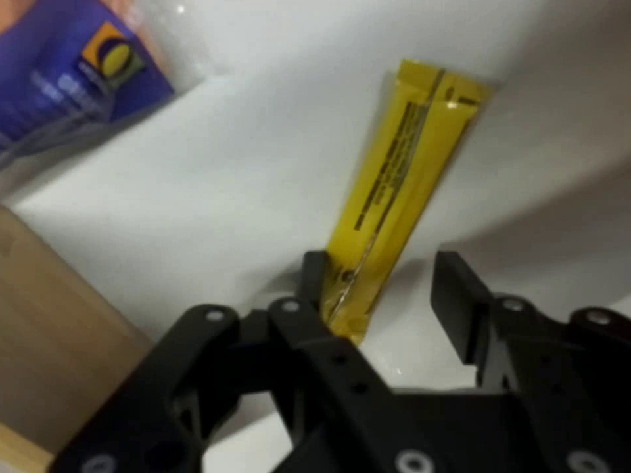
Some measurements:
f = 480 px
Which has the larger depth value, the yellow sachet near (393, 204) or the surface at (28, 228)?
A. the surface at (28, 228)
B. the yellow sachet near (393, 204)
B
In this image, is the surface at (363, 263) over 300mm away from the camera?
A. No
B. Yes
A
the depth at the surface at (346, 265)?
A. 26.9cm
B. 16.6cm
B
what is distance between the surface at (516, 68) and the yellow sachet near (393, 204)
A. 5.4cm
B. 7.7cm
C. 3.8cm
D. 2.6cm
A
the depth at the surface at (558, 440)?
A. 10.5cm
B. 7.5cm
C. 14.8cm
B
